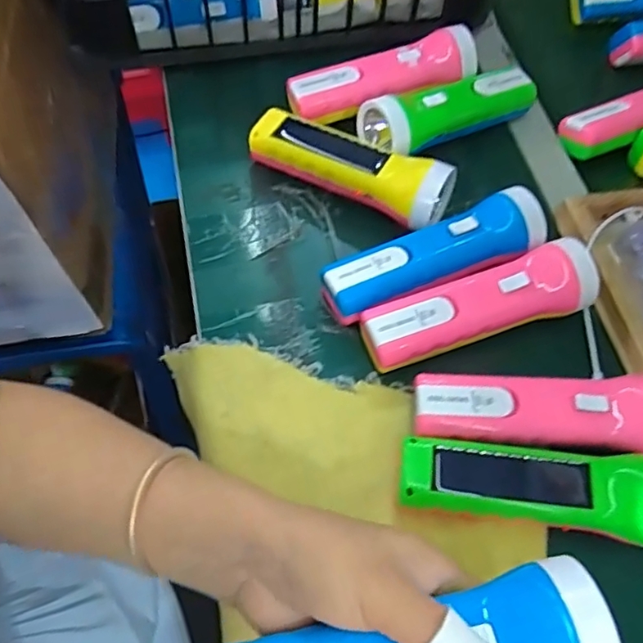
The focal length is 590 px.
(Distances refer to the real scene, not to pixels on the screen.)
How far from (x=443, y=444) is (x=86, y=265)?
1.218 feet

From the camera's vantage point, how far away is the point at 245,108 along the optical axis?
20.75 inches

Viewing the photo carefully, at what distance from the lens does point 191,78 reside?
1.796 feet

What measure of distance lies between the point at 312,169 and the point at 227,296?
0.401 feet

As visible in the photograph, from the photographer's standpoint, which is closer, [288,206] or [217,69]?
[288,206]

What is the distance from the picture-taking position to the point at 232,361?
405mm

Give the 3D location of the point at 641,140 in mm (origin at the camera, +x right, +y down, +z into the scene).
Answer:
(278, -157, 507)

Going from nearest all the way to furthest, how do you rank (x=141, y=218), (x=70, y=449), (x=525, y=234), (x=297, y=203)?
(x=70, y=449)
(x=525, y=234)
(x=297, y=203)
(x=141, y=218)

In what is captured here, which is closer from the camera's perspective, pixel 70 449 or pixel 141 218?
pixel 70 449

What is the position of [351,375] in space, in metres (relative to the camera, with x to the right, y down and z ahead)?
(0.021, 0.037, 0.399)

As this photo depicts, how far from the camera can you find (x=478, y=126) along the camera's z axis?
50.6cm

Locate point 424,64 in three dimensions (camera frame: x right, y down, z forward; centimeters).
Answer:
(8.9, -21.9, 51.0)

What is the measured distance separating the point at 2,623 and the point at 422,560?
261 mm

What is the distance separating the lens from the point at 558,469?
1.100 ft

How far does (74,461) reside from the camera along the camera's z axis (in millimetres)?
301

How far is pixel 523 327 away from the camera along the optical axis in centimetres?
41.9

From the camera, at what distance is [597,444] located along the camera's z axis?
0.348 m

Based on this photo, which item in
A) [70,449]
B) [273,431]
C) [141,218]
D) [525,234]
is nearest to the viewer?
[70,449]

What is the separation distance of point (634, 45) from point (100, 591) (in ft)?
2.156

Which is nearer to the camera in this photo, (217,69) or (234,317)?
(234,317)

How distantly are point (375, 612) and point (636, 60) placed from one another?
603mm

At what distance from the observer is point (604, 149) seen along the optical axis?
51.5 centimetres

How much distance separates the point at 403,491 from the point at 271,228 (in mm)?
231
